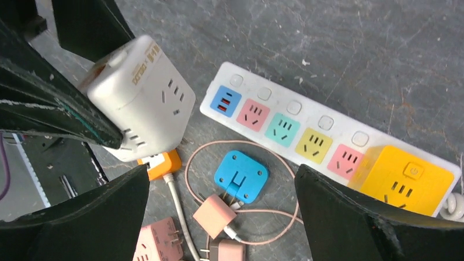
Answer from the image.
Is the yellow cube adapter seen at [398, 178] or the white power strip seen at [239, 89] located farther from the gripper's fingertips?
(A) the white power strip (B) the yellow cube adapter
A
so is the blue adapter seen at [241, 175] within 90 mm of the fingertips in a straight line or what?
(A) Yes (B) No
B
